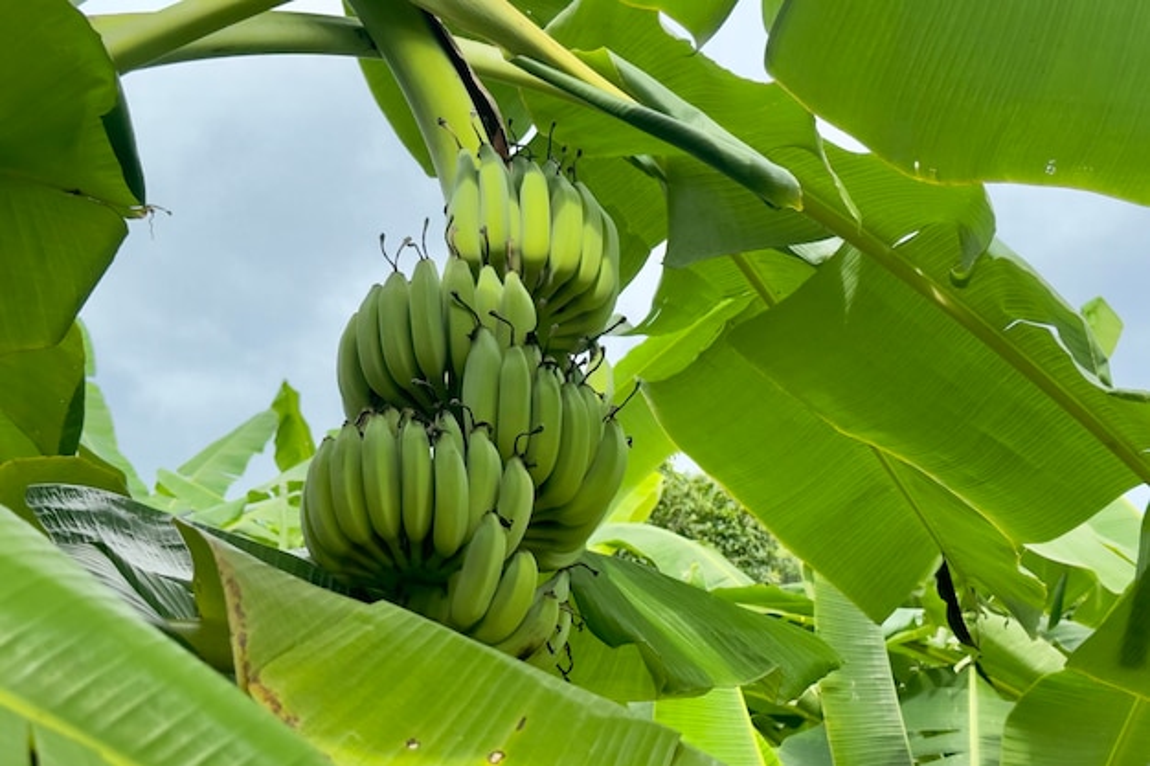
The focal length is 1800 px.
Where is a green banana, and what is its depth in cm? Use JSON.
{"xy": [383, 482], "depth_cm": 161.5}
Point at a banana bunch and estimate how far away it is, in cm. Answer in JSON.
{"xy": [478, 414], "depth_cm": 165.3}
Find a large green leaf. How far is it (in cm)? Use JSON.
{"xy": [691, 630], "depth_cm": 206.2}
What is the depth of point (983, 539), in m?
2.387
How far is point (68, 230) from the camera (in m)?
1.890
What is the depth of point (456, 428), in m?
1.644
